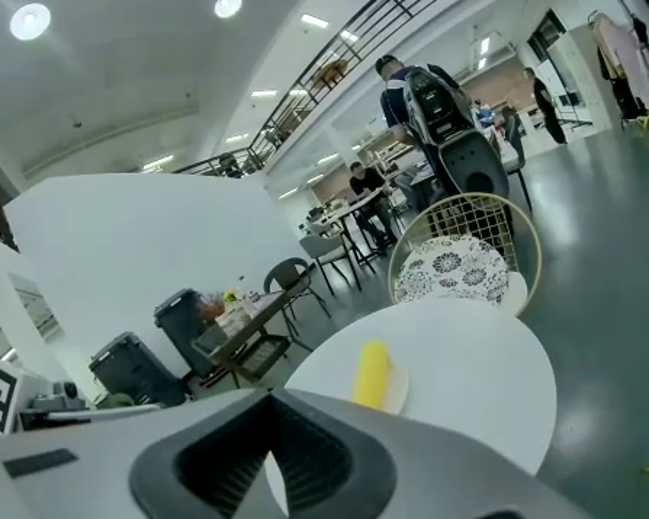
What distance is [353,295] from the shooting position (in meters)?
2.362

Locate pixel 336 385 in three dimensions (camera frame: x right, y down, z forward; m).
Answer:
(0.032, 0.253, 0.405)

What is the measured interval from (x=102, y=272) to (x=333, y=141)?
16.055ft

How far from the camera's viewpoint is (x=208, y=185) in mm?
3262

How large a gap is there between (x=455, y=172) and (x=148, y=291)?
3222 millimetres

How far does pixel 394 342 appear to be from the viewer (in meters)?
0.442

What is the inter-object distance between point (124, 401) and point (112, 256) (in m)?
1.893

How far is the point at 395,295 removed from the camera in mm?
850

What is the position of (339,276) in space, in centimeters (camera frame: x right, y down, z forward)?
(20.4, 23.8, 306.8)

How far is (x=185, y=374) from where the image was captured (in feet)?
7.078

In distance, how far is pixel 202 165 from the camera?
4.995 metres

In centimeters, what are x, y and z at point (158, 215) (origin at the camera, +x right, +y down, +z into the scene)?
(-230.8, -69.9, 257.2)

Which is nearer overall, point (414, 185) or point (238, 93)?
point (414, 185)

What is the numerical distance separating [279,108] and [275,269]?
455.1cm

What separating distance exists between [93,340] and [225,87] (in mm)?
5774

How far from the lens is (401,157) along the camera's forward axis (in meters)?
4.249

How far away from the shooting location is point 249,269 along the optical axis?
10.526 ft

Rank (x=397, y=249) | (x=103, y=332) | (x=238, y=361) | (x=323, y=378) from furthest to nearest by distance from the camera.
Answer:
1. (x=103, y=332)
2. (x=238, y=361)
3. (x=397, y=249)
4. (x=323, y=378)

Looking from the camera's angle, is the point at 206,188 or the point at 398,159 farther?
the point at 398,159

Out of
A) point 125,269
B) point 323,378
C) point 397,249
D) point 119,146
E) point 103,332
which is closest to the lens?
point 323,378

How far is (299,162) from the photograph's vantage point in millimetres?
5602

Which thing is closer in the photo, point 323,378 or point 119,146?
point 323,378

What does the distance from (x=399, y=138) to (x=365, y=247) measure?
226.5cm
